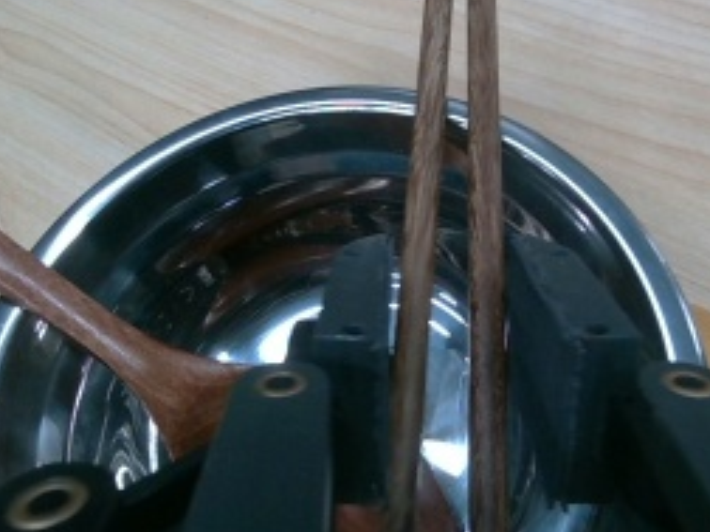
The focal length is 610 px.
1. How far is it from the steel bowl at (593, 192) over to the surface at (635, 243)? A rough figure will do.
13 millimeters
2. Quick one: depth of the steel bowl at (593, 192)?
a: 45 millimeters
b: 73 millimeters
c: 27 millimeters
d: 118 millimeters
d
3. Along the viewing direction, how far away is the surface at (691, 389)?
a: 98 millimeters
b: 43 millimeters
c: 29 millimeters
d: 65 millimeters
d
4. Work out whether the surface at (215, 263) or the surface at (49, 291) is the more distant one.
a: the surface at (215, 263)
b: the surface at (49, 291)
a
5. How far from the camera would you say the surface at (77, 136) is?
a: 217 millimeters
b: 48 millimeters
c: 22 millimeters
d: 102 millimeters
a
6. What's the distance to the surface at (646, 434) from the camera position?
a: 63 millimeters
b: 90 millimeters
a
